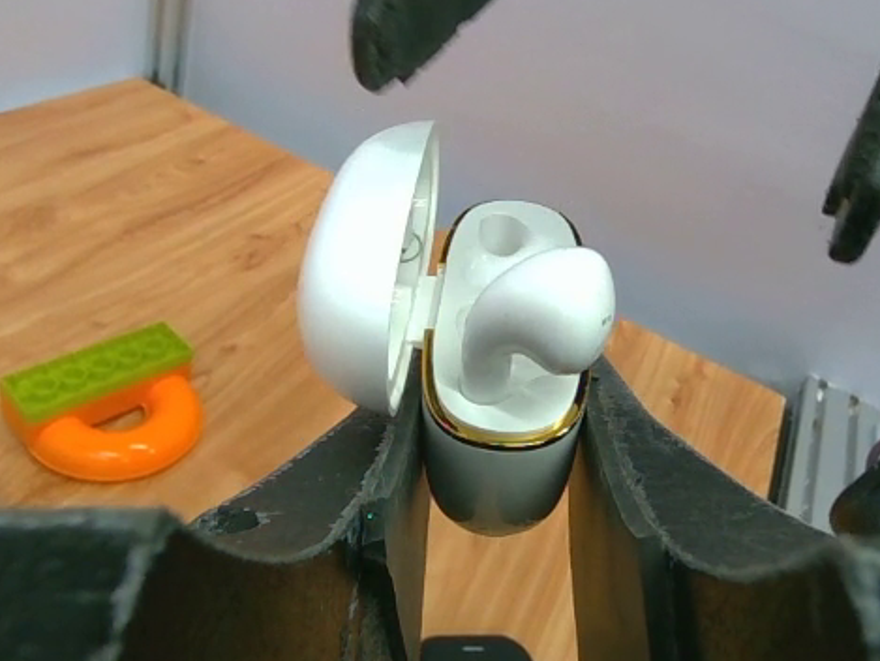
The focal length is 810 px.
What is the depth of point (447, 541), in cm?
6.9
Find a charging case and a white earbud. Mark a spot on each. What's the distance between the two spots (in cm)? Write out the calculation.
Charging case: pixel (385, 299), depth ≈ 9.5 cm
White earbud: pixel (541, 316), depth ≈ 9.0 cm
Offset across the image ≈ 1.8 cm
Depth offset = 9.5 − 9.0 = 0.5 cm
Straight-line distance = √(offset across the image² + depth offset²) = √(1.8² + 0.5²) = 1.9 cm
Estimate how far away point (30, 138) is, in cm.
68.0
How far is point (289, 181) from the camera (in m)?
0.745
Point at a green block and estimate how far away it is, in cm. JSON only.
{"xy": [137, 355], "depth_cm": 47.1}
